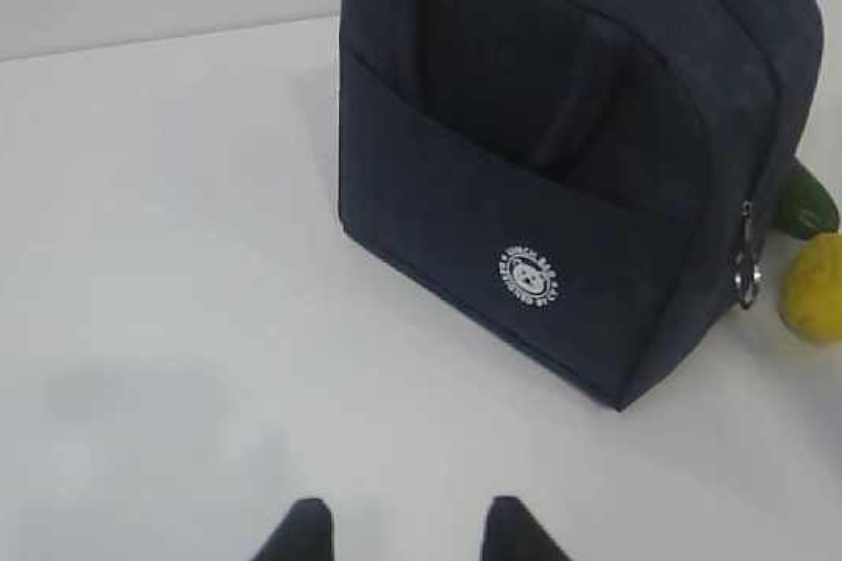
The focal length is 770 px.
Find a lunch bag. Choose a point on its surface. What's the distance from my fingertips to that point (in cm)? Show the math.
Where the fingertips would meet: pixel (404, 552), depth ≈ 12.0 cm
Lunch bag: pixel (563, 172), depth ≈ 33.0 cm
Ahead = object depth − fingertip depth = 33.0 − 12.0 = 21.0 cm
Right of the fingertips ≈ 7.2 cm
Down from the fingertips ≈ -10.7 cm
Straight-line distance = √(ahead² + right² + down²) = √(21.0² + 7.2² + (-10.7)²) = 24.6 cm
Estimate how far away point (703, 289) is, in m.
0.341
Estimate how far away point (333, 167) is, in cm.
52.4
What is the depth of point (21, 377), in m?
0.429
